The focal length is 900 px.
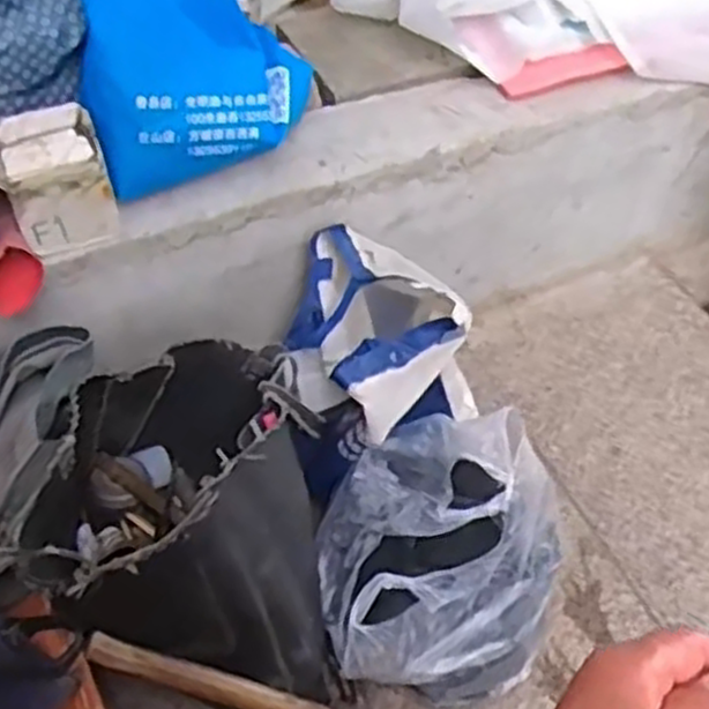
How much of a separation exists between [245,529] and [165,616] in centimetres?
9.5

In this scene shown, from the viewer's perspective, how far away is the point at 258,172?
1016 millimetres

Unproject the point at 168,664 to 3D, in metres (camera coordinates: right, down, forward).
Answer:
(-0.165, 0.274, 0.781)

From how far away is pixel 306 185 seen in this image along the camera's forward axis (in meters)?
1.009

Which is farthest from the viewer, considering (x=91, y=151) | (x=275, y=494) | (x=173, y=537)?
(x=91, y=151)

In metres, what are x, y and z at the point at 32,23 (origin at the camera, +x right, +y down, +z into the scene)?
(-0.340, -0.349, 0.964)

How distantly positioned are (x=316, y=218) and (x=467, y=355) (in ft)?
0.933

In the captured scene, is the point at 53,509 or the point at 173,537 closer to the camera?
the point at 173,537

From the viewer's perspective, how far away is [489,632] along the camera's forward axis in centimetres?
83.2

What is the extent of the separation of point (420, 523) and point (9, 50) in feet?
2.149

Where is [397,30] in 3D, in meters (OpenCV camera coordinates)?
(0.055, -0.413, 1.167)

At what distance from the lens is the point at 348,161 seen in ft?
3.354

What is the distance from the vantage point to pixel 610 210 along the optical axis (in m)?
1.192

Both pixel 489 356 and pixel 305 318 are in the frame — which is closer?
pixel 305 318

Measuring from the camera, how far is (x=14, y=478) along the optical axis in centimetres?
75.3

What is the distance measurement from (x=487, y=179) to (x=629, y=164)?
20.1 cm

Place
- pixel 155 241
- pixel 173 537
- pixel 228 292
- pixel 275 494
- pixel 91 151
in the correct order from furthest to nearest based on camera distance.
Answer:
1. pixel 228 292
2. pixel 155 241
3. pixel 91 151
4. pixel 275 494
5. pixel 173 537

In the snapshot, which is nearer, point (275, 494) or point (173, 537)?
point (173, 537)

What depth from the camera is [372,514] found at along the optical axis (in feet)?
2.963

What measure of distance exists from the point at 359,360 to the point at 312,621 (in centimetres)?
25.5

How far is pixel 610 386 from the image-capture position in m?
1.130

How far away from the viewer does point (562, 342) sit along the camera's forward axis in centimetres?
119.0

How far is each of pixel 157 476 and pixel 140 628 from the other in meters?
0.363
